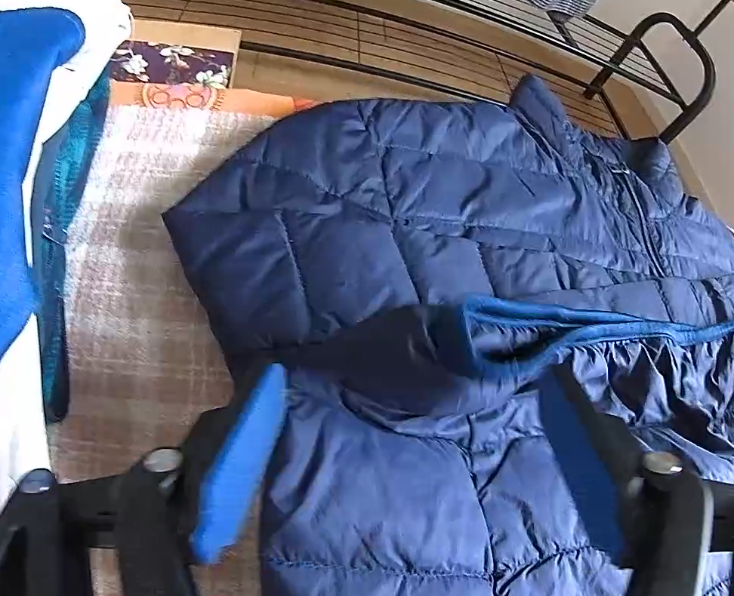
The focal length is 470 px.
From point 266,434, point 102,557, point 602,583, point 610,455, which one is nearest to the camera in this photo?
point 610,455

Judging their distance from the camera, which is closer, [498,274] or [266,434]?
[266,434]

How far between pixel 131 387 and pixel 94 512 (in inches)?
5.50

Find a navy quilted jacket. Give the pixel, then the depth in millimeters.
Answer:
(482,241), 281 millimeters

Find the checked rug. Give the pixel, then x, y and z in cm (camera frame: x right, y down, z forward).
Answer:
(134, 302), at (-11.6, 0.4, 21.3)

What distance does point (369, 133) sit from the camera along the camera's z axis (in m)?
0.280

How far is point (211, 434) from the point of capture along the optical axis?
8.6cm

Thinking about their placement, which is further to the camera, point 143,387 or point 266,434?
point 143,387

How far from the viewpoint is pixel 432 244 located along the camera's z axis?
255mm

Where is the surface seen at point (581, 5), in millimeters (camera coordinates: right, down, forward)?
(355, -486, 607)

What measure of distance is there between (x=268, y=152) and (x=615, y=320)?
22.1 centimetres

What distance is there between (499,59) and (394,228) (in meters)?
1.000

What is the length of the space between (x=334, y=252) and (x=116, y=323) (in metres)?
0.114

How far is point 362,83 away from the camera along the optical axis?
820 millimetres

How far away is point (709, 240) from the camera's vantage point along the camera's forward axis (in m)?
0.391

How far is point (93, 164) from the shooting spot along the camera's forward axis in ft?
0.784

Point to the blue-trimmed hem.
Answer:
[633,328]

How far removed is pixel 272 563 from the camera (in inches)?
6.13

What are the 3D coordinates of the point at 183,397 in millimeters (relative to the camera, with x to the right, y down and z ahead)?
(-85, 47, 202)

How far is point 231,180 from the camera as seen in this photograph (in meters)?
0.233
